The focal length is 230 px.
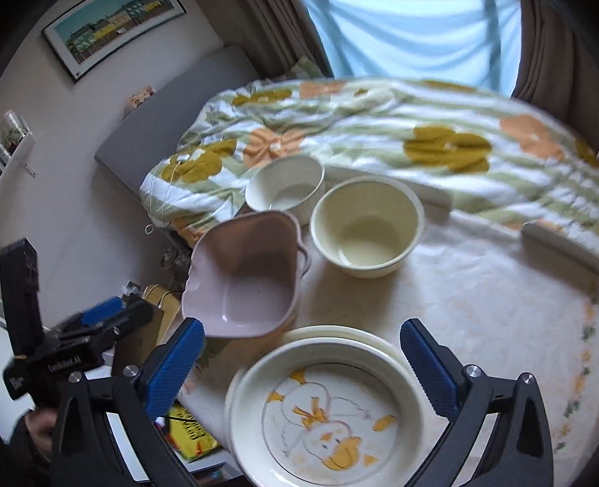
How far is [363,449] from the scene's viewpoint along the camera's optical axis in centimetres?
15.1

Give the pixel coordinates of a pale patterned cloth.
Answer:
[490, 292]

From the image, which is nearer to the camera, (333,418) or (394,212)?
(333,418)

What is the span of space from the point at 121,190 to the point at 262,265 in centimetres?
107.8

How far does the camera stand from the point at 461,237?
23.5 cm

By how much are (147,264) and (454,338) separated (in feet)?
4.561

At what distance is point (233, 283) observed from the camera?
319 millimetres

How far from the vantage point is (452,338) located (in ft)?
0.614

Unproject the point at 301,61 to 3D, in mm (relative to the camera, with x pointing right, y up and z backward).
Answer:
(11, 1173, -1155)

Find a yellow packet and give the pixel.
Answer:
[187,432]

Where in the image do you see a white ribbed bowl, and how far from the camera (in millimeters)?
[285, 186], 378 millimeters

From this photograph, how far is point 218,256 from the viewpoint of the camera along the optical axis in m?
0.311

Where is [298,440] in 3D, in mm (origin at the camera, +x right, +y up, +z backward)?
(-1, -197, -171)

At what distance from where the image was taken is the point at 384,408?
170 millimetres

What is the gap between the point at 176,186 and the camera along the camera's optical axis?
29.74 inches

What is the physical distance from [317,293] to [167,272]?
125.2 cm

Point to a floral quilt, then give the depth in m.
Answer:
(376,125), 0.700 m

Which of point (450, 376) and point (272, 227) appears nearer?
point (450, 376)

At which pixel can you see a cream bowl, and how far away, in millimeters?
(367, 227), 280 millimeters

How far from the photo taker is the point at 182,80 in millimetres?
911

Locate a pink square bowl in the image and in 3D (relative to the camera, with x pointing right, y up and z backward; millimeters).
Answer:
(243, 277), at (-79, -47, -321)

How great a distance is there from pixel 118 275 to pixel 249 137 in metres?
1.000

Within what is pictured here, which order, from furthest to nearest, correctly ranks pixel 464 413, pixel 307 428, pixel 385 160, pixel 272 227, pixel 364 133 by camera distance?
1. pixel 364 133
2. pixel 385 160
3. pixel 272 227
4. pixel 307 428
5. pixel 464 413
